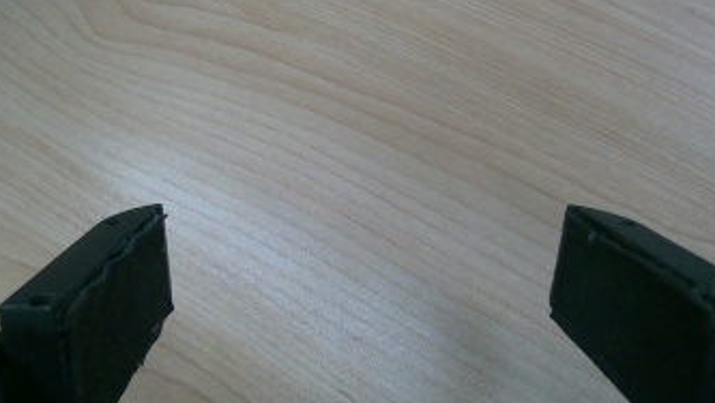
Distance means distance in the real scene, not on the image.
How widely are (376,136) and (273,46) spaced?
56mm

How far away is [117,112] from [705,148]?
0.204 meters

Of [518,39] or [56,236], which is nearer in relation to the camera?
[56,236]

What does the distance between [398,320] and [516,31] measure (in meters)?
0.123

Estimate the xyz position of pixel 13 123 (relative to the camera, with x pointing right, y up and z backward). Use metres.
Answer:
(-0.124, 0.028, -0.157)

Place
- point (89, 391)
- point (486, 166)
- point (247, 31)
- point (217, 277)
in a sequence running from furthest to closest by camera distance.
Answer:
1. point (247, 31)
2. point (486, 166)
3. point (217, 277)
4. point (89, 391)

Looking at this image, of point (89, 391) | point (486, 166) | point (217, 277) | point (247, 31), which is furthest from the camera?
point (247, 31)

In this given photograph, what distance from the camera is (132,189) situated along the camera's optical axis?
0.148m

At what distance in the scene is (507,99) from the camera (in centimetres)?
17.1

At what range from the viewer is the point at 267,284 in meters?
0.137

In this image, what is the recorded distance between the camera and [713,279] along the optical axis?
6.9 centimetres

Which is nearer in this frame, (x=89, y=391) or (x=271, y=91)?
(x=89, y=391)

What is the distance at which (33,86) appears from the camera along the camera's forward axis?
0.164m

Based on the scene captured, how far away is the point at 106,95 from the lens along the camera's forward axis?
0.164 metres

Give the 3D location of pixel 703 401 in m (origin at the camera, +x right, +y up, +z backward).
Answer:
(0.047, -0.027, -0.067)

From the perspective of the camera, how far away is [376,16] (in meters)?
0.186

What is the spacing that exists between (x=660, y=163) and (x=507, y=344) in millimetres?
83

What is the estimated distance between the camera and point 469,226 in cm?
14.9

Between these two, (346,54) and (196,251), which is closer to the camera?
(196,251)

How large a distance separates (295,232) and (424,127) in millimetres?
58

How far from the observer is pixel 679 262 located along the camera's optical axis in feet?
0.242

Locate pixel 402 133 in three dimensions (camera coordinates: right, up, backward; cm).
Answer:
(1.5, 2.3, -16.2)

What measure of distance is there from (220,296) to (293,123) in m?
0.065
